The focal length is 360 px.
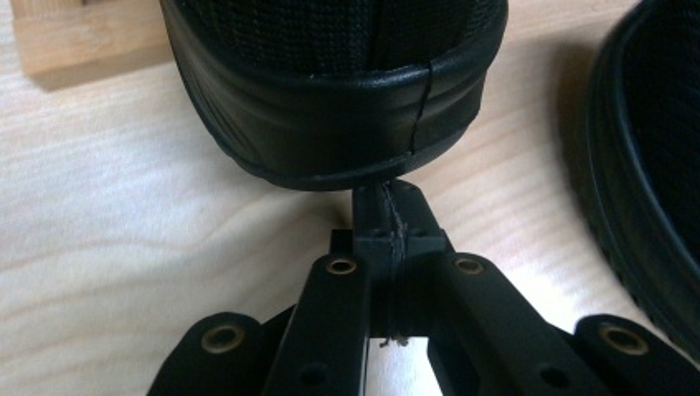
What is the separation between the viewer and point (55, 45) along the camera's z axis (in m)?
0.112

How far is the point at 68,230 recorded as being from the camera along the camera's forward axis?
4.21 inches

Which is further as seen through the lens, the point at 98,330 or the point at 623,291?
the point at 623,291

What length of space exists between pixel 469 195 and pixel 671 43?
2.68 inches

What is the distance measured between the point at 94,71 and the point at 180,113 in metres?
0.030

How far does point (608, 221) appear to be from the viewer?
0.120 meters

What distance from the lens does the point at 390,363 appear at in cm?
10.8

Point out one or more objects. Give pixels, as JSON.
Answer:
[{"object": "black shoe", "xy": [331, 99]}]

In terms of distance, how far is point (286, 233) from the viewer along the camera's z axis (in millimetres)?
115

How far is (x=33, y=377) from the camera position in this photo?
0.097 m

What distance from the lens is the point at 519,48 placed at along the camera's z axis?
147mm

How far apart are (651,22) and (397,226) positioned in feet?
0.321

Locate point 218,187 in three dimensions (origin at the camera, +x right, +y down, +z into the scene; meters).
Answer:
(-0.043, -0.004, 0.116)

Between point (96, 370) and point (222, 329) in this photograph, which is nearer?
point (222, 329)

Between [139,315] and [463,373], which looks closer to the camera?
[463,373]

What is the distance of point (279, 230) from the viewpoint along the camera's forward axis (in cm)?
11.5

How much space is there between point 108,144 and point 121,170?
0.010 m

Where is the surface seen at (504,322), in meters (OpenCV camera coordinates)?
(0.025, 0.020, 0.058)
